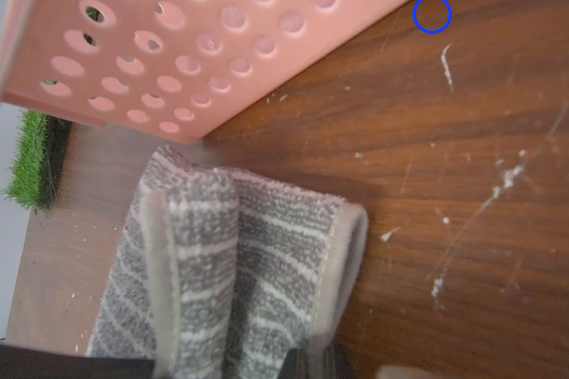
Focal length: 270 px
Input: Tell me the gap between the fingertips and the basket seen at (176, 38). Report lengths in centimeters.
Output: 11.8
